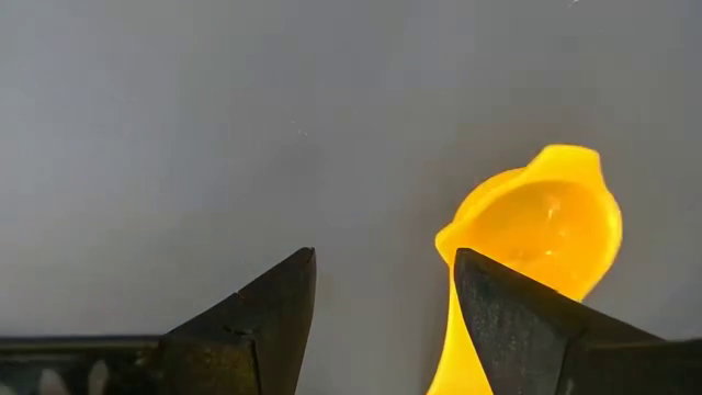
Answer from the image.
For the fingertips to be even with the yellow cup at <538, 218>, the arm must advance 1.9 centimetres.
